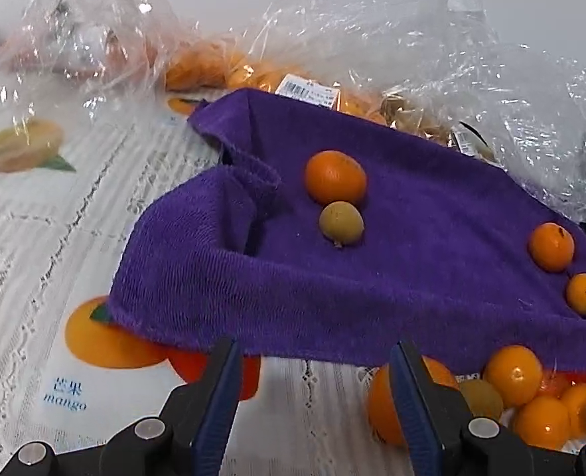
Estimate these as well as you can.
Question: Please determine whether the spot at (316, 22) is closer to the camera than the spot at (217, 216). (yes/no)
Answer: No.

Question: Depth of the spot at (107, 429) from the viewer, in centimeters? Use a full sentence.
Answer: The camera's distance to the spot at (107, 429) comes out to 12.3 cm.

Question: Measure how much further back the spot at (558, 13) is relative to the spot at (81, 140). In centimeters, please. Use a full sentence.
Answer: Relative to the camera, the spot at (558, 13) is deeper than the spot at (81, 140) by 16.8 cm.

